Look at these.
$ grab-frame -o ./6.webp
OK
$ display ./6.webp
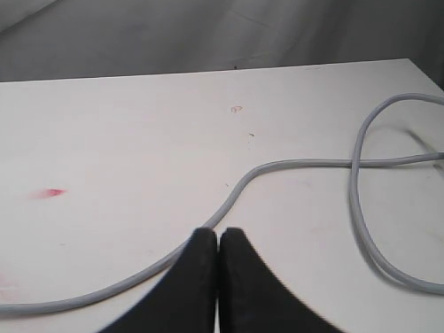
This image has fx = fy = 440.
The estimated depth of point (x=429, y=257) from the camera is three hundred fifty-four millimetres.
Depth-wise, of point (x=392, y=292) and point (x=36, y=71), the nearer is point (x=392, y=292).
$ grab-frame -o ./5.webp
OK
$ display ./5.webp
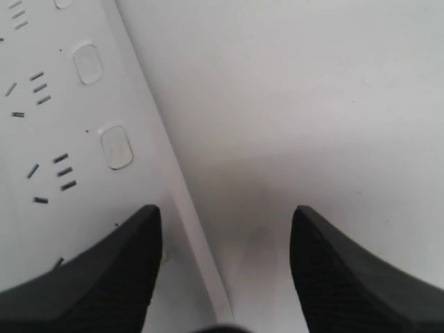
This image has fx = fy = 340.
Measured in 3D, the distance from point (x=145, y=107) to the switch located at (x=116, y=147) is twenty-two millimetres.
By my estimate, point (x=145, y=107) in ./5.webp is one hundred fifty millimetres from the camera.
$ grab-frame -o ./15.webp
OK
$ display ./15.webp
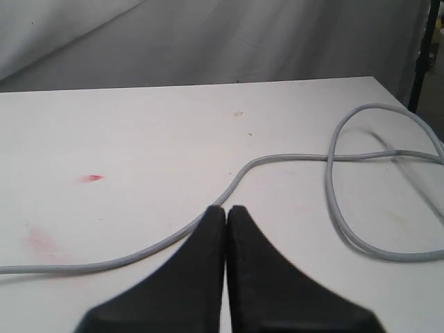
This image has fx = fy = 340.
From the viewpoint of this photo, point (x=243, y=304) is sixty-one millimetres away.
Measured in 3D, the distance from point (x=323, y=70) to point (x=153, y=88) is four hundred eighty-six millimetres.
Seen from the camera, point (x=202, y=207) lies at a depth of three hundred eighty-five millimetres.
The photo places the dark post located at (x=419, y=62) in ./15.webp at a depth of eight hundred sixty-two millimetres.
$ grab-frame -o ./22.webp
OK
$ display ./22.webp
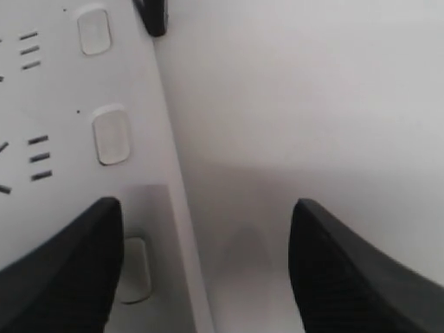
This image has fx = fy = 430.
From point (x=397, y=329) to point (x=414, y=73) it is one hundred twenty millimetres.
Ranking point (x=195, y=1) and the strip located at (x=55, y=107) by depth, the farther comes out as point (x=195, y=1).
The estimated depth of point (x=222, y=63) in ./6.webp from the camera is nine hundred forty-nine millimetres.
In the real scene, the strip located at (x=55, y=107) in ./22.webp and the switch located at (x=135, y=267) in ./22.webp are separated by sixty millimetres, point to point.
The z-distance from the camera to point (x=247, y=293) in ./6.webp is eighty-two millimetres.
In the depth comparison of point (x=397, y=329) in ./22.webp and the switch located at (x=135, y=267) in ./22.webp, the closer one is point (x=397, y=329) in ./22.webp.
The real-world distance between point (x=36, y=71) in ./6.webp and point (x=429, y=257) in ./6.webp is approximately eight hundred sixty-eight millimetres.
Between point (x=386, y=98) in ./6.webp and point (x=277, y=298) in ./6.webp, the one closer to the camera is point (x=277, y=298) in ./6.webp.
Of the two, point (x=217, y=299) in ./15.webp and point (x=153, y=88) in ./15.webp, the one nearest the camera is point (x=217, y=299) in ./15.webp.
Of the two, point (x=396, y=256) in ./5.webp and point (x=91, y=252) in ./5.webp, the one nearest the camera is point (x=91, y=252) in ./5.webp.
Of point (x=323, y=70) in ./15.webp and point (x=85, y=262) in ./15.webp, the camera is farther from point (x=323, y=70) in ./15.webp.
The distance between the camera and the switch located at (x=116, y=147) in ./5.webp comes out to one hundred forty-two millimetres.
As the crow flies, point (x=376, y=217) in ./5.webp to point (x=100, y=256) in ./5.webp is one hundred eleven millimetres.
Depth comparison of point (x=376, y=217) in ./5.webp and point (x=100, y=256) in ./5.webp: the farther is point (x=376, y=217) in ./5.webp.
